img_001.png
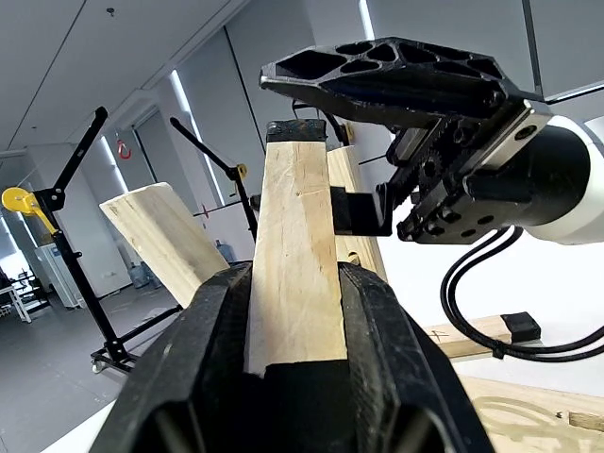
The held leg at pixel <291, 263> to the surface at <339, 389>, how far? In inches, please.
About 1.6 inches, straight-line.
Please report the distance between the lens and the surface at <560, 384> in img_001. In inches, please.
Estimated at 9.4 inches.
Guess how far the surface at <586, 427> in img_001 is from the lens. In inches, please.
That's 7.8 inches.
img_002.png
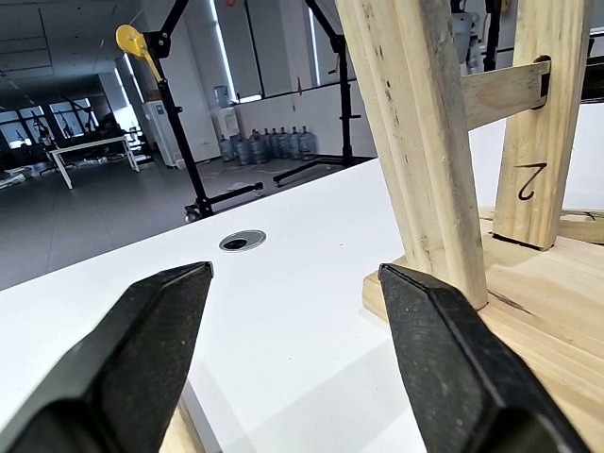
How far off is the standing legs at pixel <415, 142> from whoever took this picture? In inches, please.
About 5.2 inches from the camera.
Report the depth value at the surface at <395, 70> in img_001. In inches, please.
3.6 inches.
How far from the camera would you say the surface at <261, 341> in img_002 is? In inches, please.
It's 8.1 inches away.
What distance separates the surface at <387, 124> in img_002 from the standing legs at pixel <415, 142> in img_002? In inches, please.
Somewhere around 0.6 inches.
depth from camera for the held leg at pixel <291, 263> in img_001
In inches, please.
Approximately 3.7 inches.
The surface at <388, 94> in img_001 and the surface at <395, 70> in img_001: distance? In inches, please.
My estimate is 0.3 inches.
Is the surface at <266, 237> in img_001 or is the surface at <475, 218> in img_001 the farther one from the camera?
The surface at <475, 218> in img_001 is farther.
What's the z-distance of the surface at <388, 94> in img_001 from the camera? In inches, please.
3.7 inches, roughly.
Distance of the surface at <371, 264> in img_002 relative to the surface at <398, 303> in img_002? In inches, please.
~7.5 inches
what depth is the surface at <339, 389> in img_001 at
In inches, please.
Approximately 2.8 inches.
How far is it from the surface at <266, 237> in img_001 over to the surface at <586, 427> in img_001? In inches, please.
It's about 10.7 inches.
